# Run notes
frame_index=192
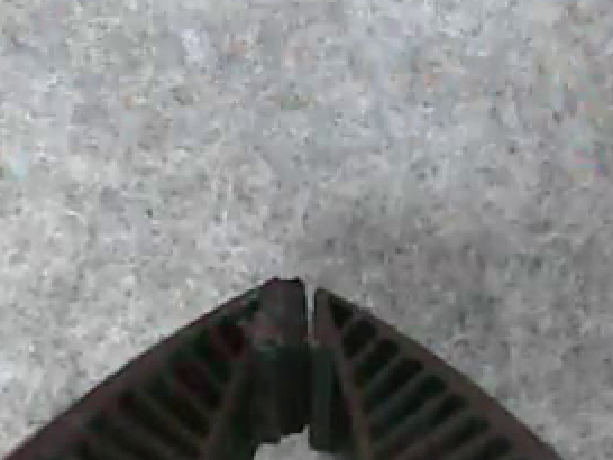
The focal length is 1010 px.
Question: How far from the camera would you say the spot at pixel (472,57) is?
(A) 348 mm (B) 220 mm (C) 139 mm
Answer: C

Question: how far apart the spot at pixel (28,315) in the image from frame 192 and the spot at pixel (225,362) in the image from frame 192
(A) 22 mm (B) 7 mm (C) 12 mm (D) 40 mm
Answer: D

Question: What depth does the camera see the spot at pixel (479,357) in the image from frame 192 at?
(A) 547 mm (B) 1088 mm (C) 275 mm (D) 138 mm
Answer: D

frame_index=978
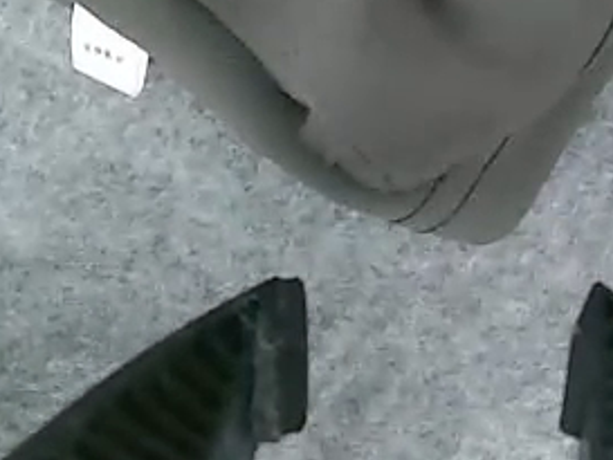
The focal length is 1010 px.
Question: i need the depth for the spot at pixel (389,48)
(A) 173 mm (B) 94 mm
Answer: A

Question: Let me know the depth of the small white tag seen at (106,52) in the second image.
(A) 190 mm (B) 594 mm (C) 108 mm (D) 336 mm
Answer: A

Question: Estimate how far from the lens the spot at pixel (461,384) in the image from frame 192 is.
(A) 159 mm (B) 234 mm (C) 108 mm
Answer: C

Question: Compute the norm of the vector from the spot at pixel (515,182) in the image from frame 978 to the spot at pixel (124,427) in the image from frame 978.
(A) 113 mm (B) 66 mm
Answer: A

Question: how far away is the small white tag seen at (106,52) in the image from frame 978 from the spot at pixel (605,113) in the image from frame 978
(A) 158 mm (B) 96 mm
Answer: B

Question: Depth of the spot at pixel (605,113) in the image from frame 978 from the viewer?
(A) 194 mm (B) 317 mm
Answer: A

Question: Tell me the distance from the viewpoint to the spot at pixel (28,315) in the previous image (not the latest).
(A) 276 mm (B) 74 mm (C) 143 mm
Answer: C

